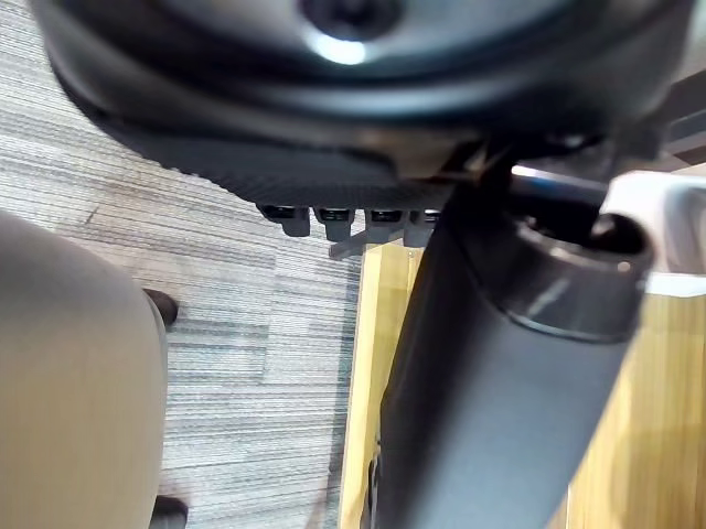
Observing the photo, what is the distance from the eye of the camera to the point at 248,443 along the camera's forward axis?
0.533m

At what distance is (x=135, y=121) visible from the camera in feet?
0.155

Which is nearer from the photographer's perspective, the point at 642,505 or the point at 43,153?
the point at 642,505

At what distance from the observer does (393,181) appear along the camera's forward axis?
0.176ft

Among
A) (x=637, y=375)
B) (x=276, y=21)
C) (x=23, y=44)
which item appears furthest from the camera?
(x=23, y=44)

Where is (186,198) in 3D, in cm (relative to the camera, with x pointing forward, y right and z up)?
(50.0, -27.2, 12.3)

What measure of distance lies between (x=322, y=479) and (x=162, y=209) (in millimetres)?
521

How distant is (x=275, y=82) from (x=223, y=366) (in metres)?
0.547

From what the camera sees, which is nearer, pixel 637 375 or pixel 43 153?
pixel 637 375

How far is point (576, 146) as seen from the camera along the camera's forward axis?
0.045 m

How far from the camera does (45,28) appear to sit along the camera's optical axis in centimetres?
4.1

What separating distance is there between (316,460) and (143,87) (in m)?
0.640

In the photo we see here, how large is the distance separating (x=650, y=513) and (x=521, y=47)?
0.357m

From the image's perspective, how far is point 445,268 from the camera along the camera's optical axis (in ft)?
0.157

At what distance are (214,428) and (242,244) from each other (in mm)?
293

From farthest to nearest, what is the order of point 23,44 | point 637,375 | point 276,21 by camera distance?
point 23,44, point 637,375, point 276,21

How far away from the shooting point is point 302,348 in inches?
22.59

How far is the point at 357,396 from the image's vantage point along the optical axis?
52.0cm

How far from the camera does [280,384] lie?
1.826 feet

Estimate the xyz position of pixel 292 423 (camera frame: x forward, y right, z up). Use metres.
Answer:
(0.564, -0.126, -0.248)

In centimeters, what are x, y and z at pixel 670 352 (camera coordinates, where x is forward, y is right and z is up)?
(26.2, 24.6, -5.9)

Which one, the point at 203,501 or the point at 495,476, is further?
the point at 203,501

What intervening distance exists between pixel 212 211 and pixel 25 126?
245mm
